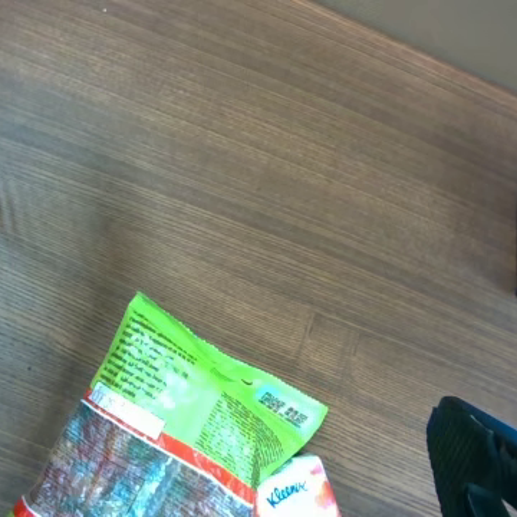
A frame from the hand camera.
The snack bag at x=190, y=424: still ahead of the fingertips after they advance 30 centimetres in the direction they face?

Nope

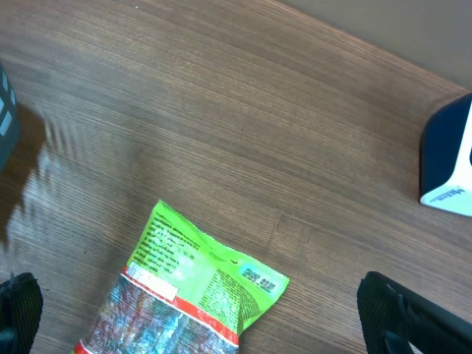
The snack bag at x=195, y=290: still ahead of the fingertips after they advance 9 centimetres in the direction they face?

Yep

